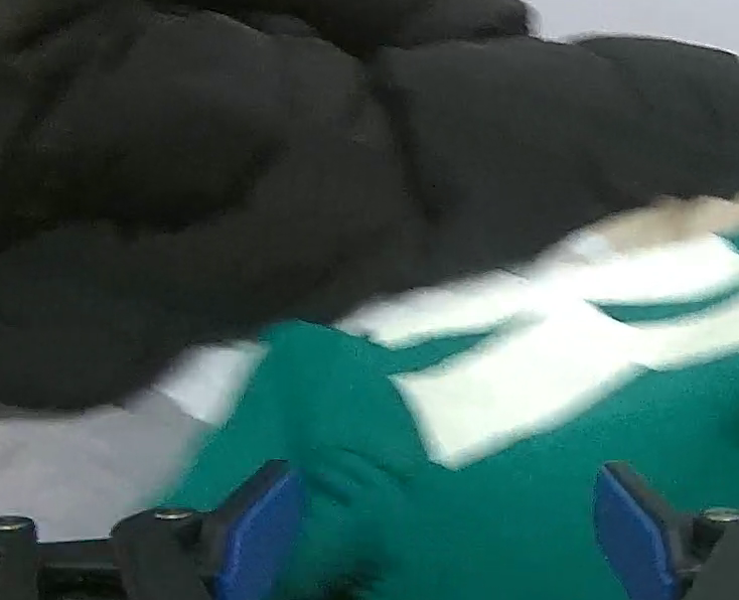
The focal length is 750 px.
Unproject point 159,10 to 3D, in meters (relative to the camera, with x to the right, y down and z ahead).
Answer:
(-0.110, -0.147, 0.359)

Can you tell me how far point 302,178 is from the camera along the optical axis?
351 millimetres

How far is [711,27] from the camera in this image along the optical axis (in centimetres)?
139.1

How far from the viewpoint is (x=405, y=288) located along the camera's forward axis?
1.226 ft

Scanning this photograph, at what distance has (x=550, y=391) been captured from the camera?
28.0 cm

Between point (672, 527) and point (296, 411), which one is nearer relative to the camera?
point (672, 527)

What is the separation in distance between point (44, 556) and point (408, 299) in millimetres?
286

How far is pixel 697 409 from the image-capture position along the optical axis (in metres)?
0.246

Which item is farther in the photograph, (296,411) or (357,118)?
(357,118)

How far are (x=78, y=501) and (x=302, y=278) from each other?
14.3 cm

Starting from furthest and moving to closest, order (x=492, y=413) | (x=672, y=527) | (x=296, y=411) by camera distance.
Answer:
(x=492, y=413) → (x=296, y=411) → (x=672, y=527)

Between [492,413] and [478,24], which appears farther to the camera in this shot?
[478,24]

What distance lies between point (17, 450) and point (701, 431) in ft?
0.855

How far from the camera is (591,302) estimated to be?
32.6 cm

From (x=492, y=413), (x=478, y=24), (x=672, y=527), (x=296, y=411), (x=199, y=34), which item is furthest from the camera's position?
(x=478, y=24)

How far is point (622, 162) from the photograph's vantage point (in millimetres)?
442

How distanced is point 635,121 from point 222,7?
0.268 m

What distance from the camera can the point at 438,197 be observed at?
0.398m

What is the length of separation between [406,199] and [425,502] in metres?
0.209

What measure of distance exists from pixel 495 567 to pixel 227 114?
22.8cm

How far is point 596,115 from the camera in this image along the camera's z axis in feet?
1.446

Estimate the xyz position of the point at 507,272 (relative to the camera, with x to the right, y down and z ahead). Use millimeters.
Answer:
(73, -15, 397)

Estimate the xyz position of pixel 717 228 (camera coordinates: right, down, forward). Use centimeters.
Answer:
(21.5, -4.6, 43.6)
